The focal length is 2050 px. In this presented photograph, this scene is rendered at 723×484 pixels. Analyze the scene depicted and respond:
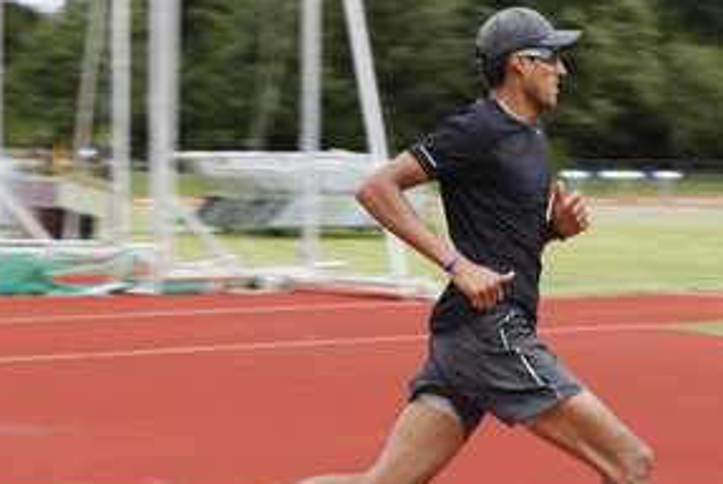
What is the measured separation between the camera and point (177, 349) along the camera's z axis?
1560cm

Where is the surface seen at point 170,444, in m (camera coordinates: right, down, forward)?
(-0.96, 1.02, 10.40)

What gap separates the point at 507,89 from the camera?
5.47 meters

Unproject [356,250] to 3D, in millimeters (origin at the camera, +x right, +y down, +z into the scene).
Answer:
(-76, 135, 31583)

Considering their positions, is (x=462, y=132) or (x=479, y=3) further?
(x=479, y=3)

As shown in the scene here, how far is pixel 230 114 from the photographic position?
164 feet

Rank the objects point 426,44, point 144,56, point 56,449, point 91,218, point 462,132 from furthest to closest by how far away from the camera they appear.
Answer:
1. point 426,44
2. point 144,56
3. point 91,218
4. point 56,449
5. point 462,132

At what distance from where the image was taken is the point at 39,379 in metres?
13.4

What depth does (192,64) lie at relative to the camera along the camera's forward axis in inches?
2057

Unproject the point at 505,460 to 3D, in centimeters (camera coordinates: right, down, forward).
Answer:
(69, 104, 982)

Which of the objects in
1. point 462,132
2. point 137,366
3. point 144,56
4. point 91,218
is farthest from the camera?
point 144,56

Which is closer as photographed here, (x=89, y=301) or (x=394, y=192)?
(x=394, y=192)

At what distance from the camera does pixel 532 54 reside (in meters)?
5.46

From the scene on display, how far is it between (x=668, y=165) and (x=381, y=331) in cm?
4821

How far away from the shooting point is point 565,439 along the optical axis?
546 cm

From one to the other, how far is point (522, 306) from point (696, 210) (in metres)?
43.7

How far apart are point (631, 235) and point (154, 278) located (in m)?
15.6

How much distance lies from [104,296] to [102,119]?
1104 inches

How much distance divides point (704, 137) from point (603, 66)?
3.99 m

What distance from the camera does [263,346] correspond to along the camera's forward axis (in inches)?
619

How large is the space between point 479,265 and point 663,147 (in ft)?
203

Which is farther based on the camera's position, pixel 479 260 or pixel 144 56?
pixel 144 56

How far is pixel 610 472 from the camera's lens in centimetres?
540
